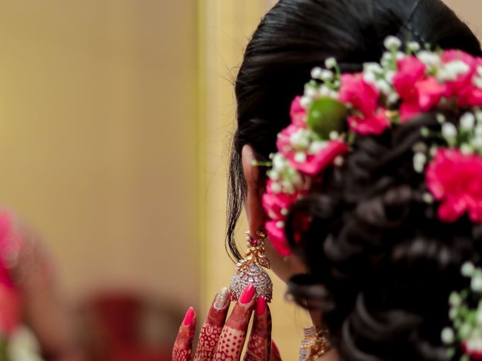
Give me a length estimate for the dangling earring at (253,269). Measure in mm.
55
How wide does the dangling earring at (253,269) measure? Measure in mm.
25
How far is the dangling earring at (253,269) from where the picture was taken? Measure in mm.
791
